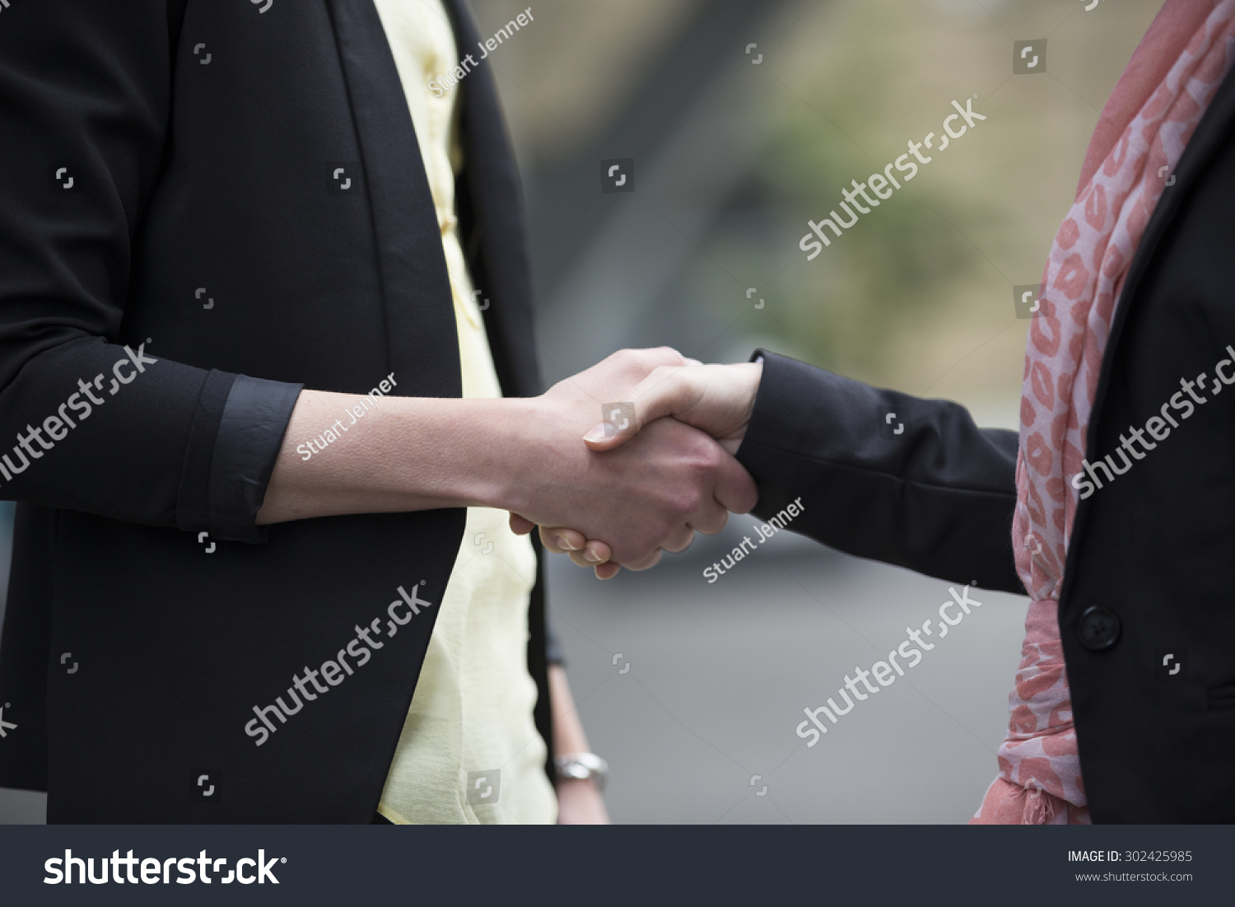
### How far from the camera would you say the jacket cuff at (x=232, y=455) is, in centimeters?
74.3 centimetres

